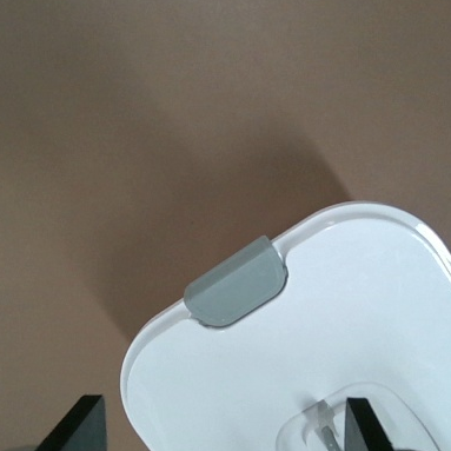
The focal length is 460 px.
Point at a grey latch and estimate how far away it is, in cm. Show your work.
Location: (251, 277)
Opposite edges: (193, 316), (281, 257)
Apparent size = sqrt((281 - 193)**2 + (316 - 257)**2) = 106 px
Actual size ~ 6.5 cm
Depth = focal length * actual size / apparent size = 460 * 6.5 / 106 = 28.2 cm
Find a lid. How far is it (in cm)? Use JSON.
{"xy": [376, 318], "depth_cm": 27.9}
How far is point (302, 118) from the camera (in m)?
0.41
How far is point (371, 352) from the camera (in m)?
0.28
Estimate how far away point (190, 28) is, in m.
0.40
